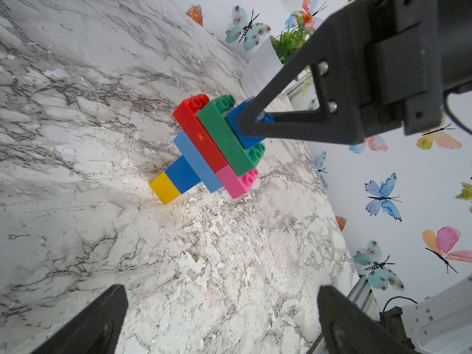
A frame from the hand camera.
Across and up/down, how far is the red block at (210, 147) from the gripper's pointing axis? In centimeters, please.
0.8 left, 3.4 up
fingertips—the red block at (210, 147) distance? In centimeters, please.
11.0
